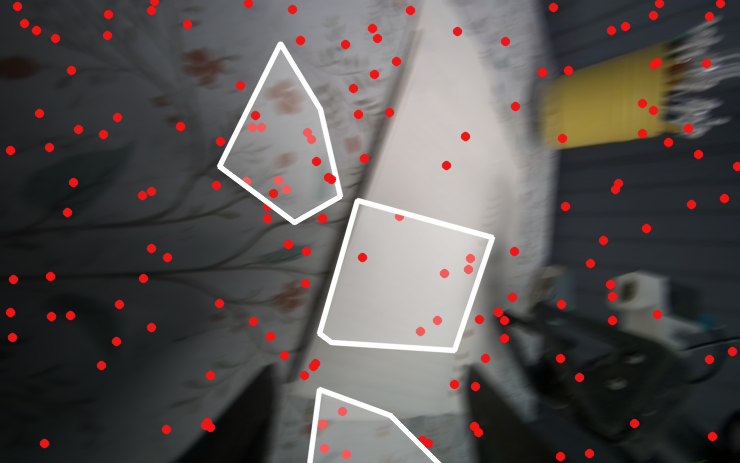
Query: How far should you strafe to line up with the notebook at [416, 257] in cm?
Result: right: 3.5 cm
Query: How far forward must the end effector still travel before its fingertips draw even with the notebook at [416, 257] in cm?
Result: 10.1 cm
